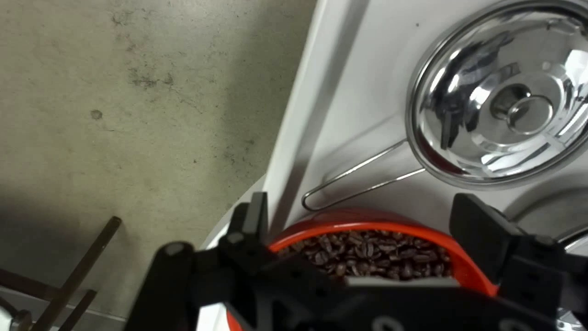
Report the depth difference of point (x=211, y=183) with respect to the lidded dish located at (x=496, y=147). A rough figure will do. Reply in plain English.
970 mm farther.
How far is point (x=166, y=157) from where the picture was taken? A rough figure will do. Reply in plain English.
Around 1101 mm.
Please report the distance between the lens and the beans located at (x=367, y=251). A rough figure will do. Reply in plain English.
Somewhere near 223 mm.
